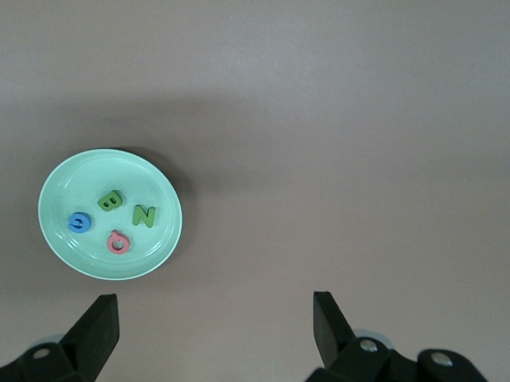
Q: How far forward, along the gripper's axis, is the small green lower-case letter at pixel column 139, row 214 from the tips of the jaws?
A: 31.8 cm
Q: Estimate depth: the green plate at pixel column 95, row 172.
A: 46.8 cm
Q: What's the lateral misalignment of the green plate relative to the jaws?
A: left: 18.7 cm
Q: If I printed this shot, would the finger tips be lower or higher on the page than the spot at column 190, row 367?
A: higher
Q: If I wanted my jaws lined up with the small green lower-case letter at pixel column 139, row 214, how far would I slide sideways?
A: left: 12.9 cm
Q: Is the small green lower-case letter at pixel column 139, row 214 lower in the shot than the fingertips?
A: no
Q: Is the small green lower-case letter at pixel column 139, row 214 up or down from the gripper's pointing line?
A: down
